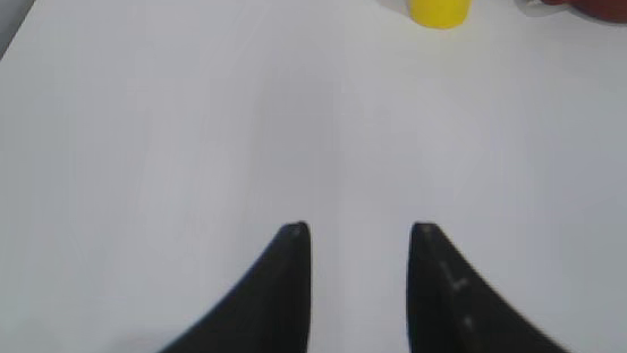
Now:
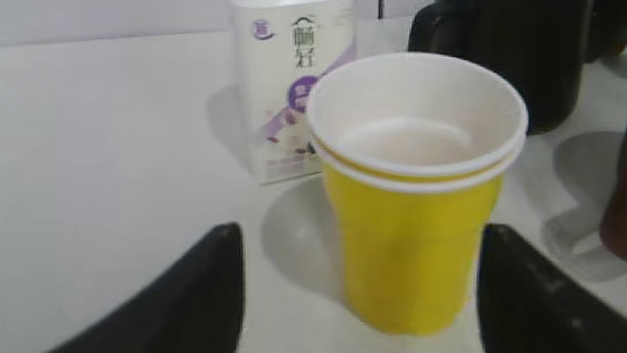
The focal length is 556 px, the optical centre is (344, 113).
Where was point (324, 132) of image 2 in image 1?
out of view
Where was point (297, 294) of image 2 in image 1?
[386, 11]
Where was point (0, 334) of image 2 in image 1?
[257, 15]
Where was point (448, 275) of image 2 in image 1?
out of view
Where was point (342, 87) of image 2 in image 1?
out of view
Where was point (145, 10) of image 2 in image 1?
out of view
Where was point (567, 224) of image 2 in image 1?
out of view
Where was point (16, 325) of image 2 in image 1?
[263, 13]
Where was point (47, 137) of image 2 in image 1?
out of view
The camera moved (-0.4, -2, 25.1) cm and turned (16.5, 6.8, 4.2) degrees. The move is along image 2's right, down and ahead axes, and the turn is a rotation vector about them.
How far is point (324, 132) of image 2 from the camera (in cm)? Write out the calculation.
Same point in image 1: out of view, so can't triangulate
Depth ≈ 17.1 cm
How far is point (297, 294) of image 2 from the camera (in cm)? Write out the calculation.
Same point in image 1: (386, 11)
Lens distortion: small
With the camera's turn undone = (386, 11) rotated by (-16.5, -6.8, -4.2) degrees = (318, 172)
Disparity in y = 172 - 294 = -122 px
Pixels from centre = 172 - 113 = 59 px
Depth = (focal length × move down - pixels from centre × move ahead) / disparity = (556 × (-2) - 59 × 25.1) / (-122) = (-1112 - 1480.9) / (-122) = -2592.9 / (-122) = 21.3 cm
